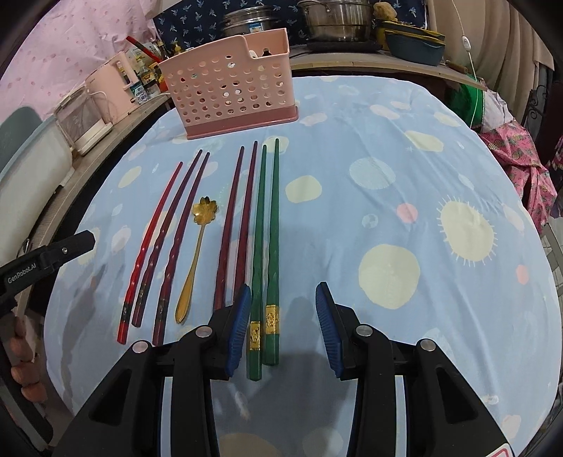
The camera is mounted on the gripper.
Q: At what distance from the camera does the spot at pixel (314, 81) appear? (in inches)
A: 15.2 in.
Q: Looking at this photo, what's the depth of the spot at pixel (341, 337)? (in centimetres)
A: 7.6 cm.
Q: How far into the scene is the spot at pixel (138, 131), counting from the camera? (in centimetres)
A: I'd say 44.7 cm.
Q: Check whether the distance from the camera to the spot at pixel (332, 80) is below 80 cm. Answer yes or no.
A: Yes.
